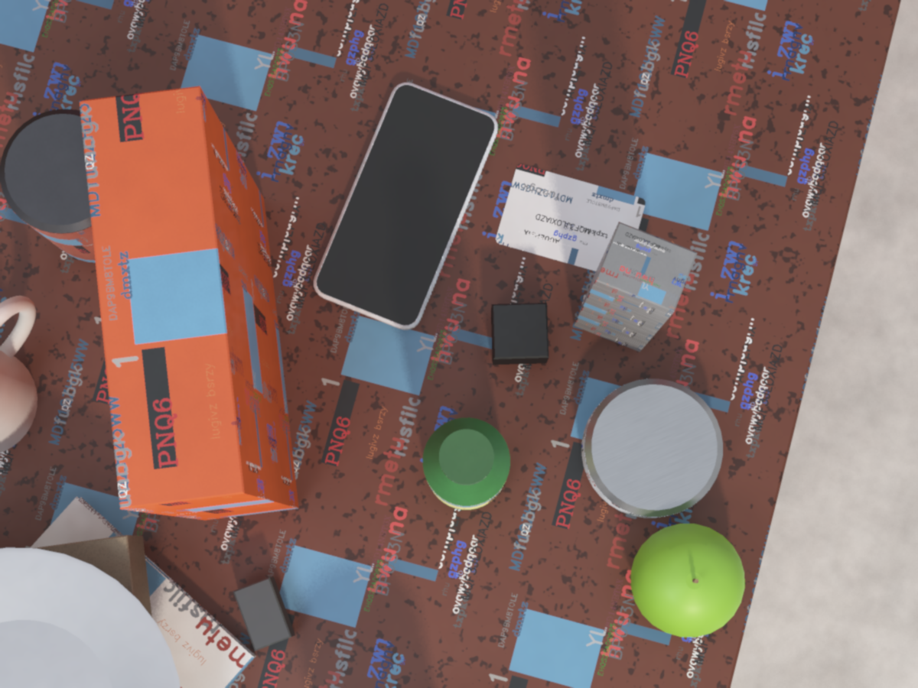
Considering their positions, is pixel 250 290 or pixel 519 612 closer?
pixel 250 290

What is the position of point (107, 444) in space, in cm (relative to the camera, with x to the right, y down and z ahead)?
(-22.2, 6.4, 109.1)

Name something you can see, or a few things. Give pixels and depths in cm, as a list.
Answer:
- box (186, 310): 82.9 cm
- cube (519, 333): 106.4 cm

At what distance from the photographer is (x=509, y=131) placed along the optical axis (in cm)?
111.5

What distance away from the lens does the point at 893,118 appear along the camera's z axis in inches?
73.73

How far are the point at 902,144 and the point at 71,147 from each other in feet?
3.681

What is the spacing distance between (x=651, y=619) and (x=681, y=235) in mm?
247

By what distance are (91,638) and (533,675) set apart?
0.889 ft

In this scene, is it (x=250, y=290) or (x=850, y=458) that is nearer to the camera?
(x=250, y=290)

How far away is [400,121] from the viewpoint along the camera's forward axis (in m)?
1.107

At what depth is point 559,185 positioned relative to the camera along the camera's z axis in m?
1.109

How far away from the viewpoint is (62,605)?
100.6 centimetres

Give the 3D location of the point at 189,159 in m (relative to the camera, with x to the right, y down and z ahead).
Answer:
(-0.131, -0.090, 0.838)

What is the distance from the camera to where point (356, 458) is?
1089 millimetres

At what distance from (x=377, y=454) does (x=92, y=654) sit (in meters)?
0.213

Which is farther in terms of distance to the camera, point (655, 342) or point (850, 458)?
point (850, 458)

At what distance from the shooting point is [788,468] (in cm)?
182.7

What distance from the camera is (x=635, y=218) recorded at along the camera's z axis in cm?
110.7
